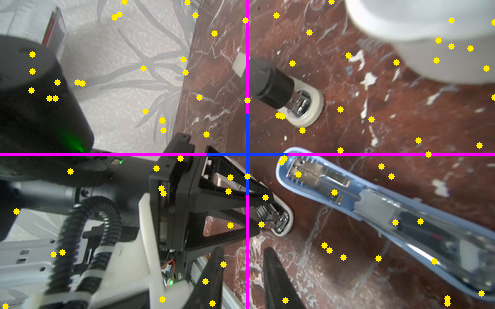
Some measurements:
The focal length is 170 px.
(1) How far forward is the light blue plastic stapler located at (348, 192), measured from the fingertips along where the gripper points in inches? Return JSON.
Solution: {"value_in": 1.1}
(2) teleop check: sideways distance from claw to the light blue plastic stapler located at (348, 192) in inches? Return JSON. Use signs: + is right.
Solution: {"right_in": 2.8}
